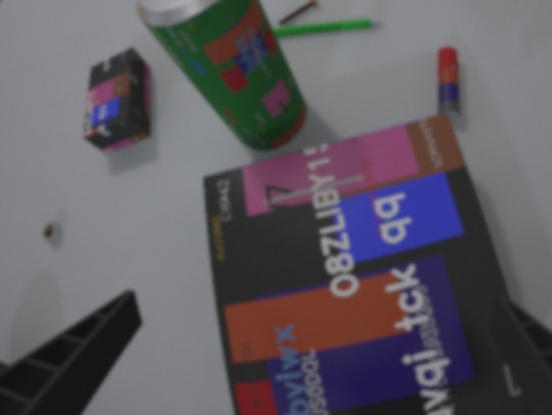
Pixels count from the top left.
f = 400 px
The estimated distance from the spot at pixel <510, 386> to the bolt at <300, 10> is 29.0 cm.
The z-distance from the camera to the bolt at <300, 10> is 29.1 cm.
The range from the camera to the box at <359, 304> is 17.6 cm.
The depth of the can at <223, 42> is 16.5 cm.
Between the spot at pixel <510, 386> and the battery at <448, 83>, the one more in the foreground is the spot at pixel <510, 386>.
